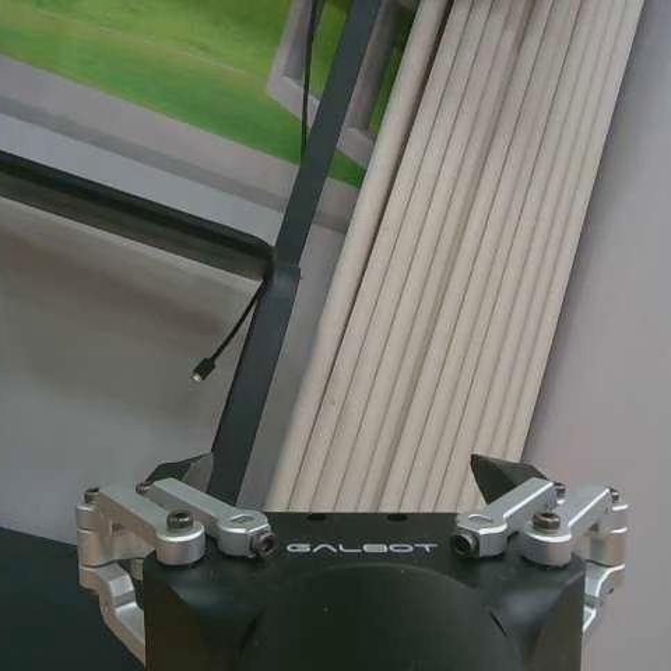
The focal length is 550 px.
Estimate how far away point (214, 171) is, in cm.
89.0
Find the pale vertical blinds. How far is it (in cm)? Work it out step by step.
Pixel: (463, 280)
Opposite edges: (352, 222), (566, 287)
Apparent span = √((566 - 352)² + (287 - 222)²) = 224 px
Real span ≈ 35.6 cm
Depth = focal length × real span / apparent span = 550 × 35.6 / 224 = 87.4 cm
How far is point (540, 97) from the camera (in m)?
0.839
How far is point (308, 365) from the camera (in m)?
0.815
